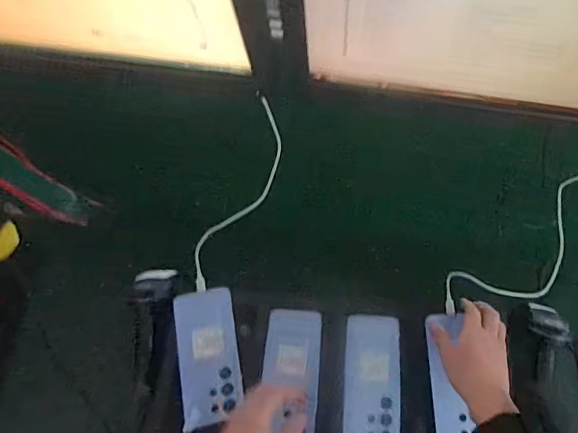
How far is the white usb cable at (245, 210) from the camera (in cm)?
61.1
